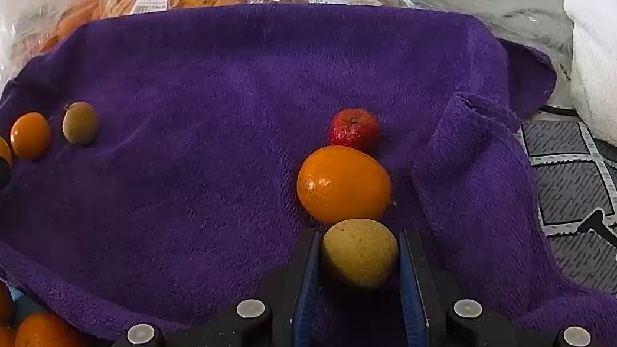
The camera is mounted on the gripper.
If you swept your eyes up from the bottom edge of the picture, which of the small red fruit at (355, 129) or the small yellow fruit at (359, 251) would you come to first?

the small yellow fruit

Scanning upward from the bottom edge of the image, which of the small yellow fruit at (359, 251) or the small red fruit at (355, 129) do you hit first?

the small yellow fruit

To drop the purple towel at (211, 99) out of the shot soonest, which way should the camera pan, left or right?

right

